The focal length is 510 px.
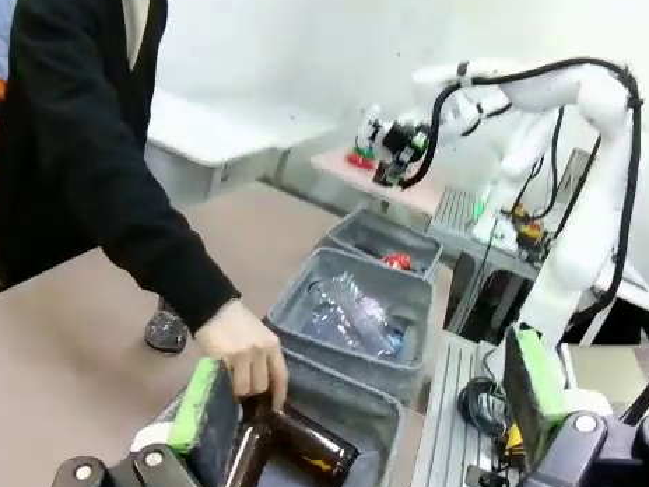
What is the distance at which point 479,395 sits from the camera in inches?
39.67

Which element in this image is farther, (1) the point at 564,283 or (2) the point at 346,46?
(2) the point at 346,46

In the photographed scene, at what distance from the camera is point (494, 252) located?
205.4cm

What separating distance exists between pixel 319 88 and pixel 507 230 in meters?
2.166

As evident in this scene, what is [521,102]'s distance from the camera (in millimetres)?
1008

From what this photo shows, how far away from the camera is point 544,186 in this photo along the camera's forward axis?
8.074 feet

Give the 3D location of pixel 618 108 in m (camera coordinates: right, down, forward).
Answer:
(0.564, -0.255, 0.834)

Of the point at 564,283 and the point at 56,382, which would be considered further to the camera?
the point at 564,283

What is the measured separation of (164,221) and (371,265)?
0.455m

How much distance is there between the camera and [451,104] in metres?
1.114

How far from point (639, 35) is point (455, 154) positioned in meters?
1.689

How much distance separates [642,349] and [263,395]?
1.161m

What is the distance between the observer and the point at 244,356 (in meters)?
0.492

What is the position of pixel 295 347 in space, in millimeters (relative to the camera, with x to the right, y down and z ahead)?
(-37, 134, 641)

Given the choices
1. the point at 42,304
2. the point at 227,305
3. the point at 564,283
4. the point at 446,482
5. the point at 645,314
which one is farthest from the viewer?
the point at 645,314

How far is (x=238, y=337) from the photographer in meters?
0.497

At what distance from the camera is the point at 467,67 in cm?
106.0

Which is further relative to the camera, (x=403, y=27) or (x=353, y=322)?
(x=403, y=27)

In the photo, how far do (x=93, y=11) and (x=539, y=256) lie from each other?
2.011 m

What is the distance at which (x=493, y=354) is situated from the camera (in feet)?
3.708

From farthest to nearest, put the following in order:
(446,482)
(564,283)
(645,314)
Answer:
(645,314), (564,283), (446,482)

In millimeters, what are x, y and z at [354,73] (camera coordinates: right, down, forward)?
(223, -1291, 3705)

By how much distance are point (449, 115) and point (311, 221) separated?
42.6 centimetres
